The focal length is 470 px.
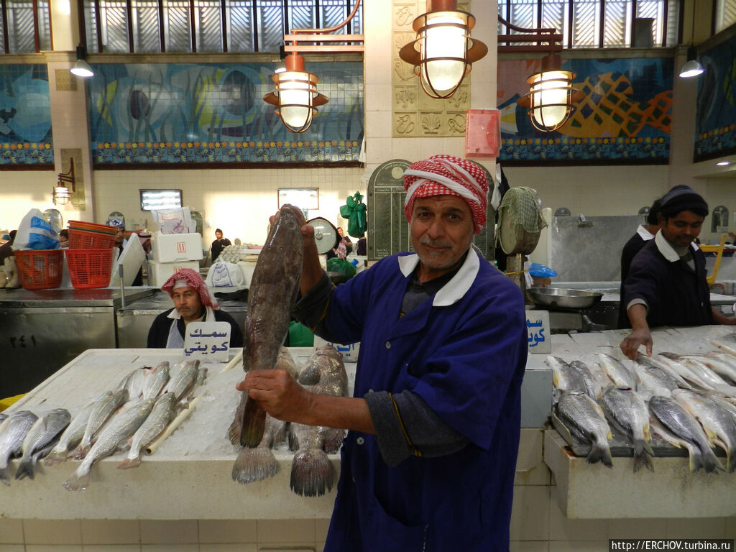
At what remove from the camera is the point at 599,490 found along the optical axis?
5.72ft

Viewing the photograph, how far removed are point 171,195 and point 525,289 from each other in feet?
35.7

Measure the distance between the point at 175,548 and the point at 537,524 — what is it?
64.1 inches

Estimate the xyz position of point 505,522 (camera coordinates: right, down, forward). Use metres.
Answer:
(0.41, 0.74, 1.41)

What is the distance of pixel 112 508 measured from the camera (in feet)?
5.80

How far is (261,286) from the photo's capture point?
140 cm

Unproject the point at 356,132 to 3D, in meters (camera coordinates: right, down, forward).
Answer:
(-0.31, -3.76, 12.29)

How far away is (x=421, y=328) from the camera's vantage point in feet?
4.42

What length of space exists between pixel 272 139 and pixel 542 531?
11752mm

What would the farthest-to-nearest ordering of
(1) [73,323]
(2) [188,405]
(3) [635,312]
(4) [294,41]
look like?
1. (4) [294,41]
2. (1) [73,323]
3. (3) [635,312]
4. (2) [188,405]

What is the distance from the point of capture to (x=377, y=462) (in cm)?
144

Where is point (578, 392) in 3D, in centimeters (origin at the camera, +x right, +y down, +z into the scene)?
(97, 53, 215)

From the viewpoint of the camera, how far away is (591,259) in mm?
6965

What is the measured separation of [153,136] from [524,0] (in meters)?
10.2

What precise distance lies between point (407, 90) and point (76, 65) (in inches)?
340

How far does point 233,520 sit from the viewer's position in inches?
83.1

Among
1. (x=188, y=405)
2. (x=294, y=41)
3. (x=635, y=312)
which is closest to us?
(x=188, y=405)

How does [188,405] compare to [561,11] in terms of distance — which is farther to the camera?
[561,11]

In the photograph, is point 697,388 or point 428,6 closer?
point 697,388

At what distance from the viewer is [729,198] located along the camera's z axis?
39.9ft

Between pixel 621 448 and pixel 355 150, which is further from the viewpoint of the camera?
pixel 355 150

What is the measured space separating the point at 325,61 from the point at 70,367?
11.1 metres

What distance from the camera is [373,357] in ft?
4.73
